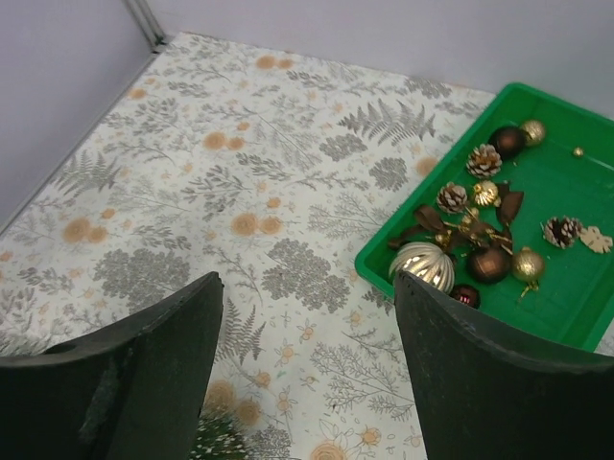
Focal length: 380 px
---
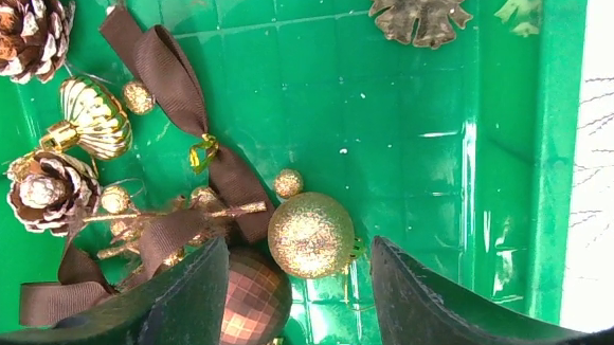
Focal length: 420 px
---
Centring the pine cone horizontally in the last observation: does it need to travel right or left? right
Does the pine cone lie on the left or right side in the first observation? right
